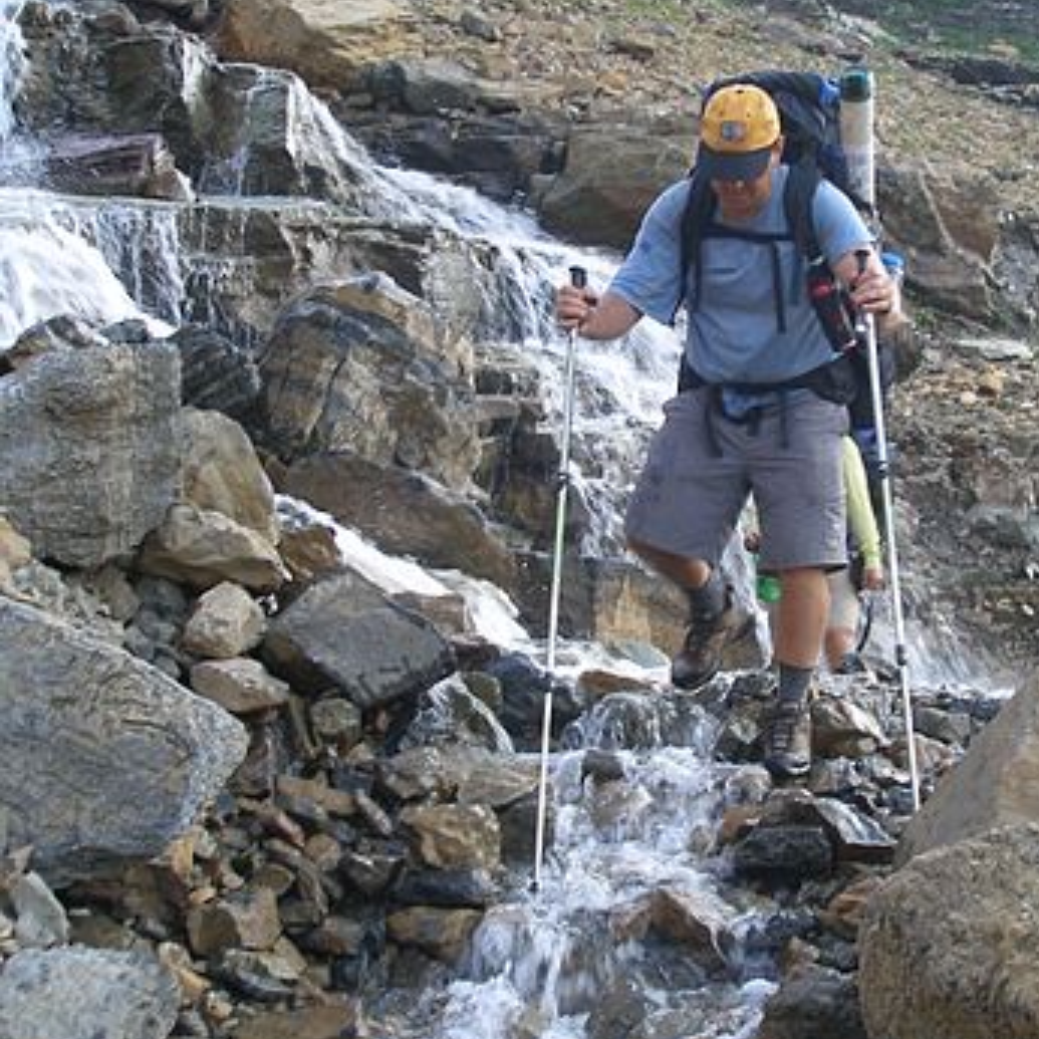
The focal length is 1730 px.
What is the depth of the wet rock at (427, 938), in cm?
505.1
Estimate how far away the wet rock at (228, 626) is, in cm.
571.9
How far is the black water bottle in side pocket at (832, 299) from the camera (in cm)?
588.3
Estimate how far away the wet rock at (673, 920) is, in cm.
524.6
